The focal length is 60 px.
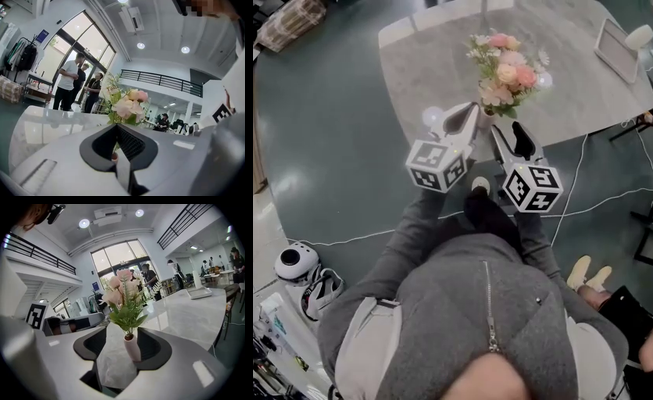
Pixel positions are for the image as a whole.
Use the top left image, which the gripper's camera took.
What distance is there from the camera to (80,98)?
115.98 inches

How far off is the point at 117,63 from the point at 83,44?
2.61 m

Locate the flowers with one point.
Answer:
(127, 104)

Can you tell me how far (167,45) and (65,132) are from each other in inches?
233.46

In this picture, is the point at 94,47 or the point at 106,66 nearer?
the point at 94,47

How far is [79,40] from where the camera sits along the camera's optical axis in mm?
1895

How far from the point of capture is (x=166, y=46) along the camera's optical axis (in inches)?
129.52

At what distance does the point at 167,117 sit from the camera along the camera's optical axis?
8.163 ft

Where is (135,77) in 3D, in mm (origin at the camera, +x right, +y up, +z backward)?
(972, 1486, -4414)

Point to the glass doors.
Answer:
(71, 57)

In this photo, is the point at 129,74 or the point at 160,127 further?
the point at 129,74

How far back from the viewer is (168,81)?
3.52 meters

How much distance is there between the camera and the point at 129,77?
4587 mm

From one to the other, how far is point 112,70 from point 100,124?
4073 mm

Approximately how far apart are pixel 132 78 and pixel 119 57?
1.89 meters

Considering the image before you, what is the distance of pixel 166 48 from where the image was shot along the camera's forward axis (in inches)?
135.07

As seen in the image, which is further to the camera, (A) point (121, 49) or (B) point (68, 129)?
(A) point (121, 49)

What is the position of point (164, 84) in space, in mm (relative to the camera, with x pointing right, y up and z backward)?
(2674, 817, -3616)

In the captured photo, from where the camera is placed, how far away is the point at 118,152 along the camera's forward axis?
29.0cm
